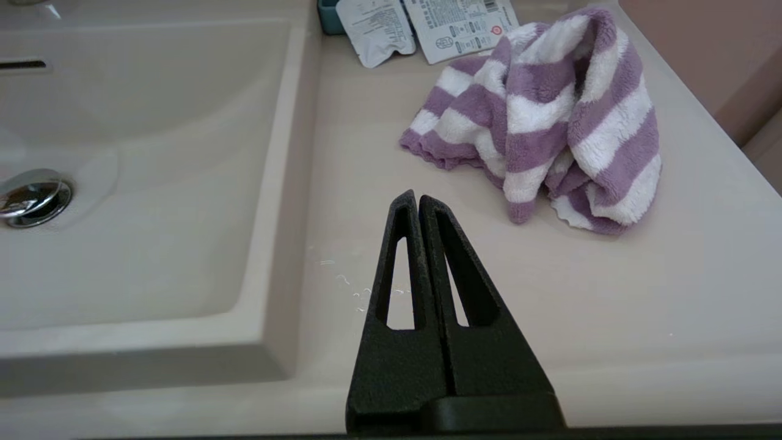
[request] I'd like the distance from the camera to the striped towel. Measure in mm. Roughly is fine.
[reply] 264 millimetres
[request] Can the hand, opened 300 millimetres, get around the striped towel?
[reply] Yes
[request] Based on this photo, what's the distance between the striped towel at column 536, row 113 and the sink basin at column 159, row 107 (mm)? Roughly is fine.
[reply] 389 millimetres
